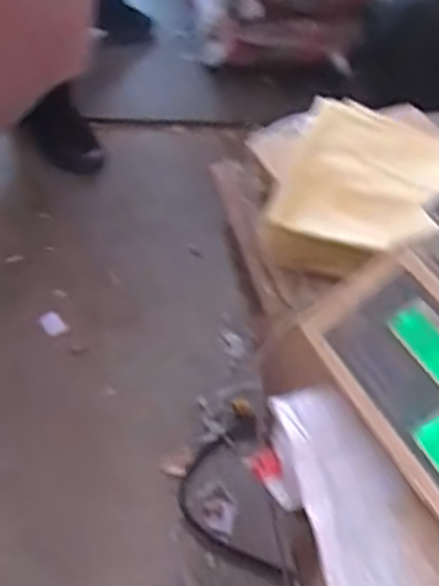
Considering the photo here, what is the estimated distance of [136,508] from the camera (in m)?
0.974

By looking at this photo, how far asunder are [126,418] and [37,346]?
19.7 cm

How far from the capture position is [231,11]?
151.5 cm

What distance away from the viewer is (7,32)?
0.569 meters

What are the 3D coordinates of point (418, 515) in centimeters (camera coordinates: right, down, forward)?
(12.2, 13.8, 47.9)

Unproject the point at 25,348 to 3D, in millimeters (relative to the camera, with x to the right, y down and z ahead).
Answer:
(-311, 88, 1127)

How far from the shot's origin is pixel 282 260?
711mm

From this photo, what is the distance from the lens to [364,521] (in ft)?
1.535

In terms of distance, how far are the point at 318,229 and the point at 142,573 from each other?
51.4cm

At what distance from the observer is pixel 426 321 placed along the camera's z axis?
0.501 meters

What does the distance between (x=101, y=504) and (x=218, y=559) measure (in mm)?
169

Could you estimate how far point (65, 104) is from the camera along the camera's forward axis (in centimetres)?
152.8

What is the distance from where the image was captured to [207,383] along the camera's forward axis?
3.642 feet

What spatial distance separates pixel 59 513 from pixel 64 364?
237mm

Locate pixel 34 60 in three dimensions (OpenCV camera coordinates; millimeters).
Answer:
(-164, -206, 615)

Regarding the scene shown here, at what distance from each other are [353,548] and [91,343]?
750mm

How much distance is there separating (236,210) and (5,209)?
67.7 centimetres

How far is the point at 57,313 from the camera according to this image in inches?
46.38
